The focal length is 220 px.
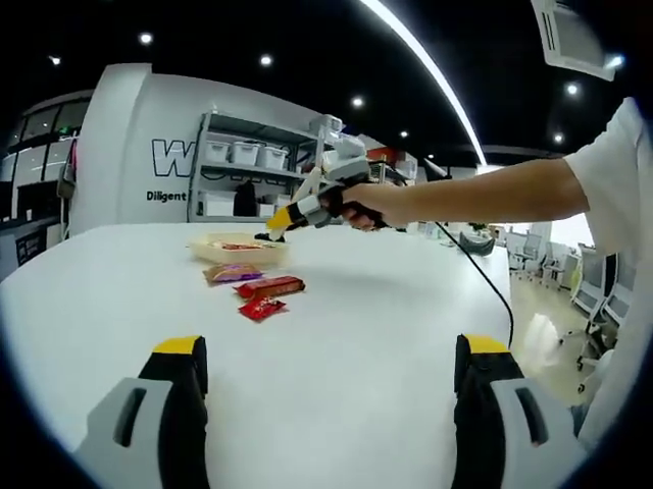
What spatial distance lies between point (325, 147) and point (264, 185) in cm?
102.3

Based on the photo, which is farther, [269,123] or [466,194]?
[269,123]

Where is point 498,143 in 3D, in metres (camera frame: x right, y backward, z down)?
(3.897, -3.461, -2.364)

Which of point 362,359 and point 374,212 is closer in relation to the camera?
point 362,359

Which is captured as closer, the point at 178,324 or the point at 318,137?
the point at 178,324

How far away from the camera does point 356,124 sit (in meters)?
3.726

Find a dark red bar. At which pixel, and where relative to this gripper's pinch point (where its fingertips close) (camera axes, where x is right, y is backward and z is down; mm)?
(270, 287), offset (-68, -117, 0)

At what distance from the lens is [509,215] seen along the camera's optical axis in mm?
222

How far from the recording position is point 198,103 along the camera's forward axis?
193.3cm

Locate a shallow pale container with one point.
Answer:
[237,248]

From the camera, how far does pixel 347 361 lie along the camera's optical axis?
14.7cm

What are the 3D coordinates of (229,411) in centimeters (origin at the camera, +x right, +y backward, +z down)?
(-5.7, -8.3, 9.3)

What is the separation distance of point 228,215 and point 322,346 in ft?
7.550

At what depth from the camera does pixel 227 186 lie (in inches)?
98.17

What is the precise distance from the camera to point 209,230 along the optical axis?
0.725 meters

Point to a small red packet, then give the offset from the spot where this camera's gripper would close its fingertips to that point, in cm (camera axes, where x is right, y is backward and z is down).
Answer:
(260, 308), offset (-6.8, -7.6, 1.3)

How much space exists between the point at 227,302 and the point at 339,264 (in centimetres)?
27.0

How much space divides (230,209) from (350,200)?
2.174 meters

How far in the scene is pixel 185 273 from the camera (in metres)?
0.276

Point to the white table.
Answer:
(389,306)

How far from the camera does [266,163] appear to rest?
2.172m

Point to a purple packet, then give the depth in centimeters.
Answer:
(234,273), 27.5 centimeters
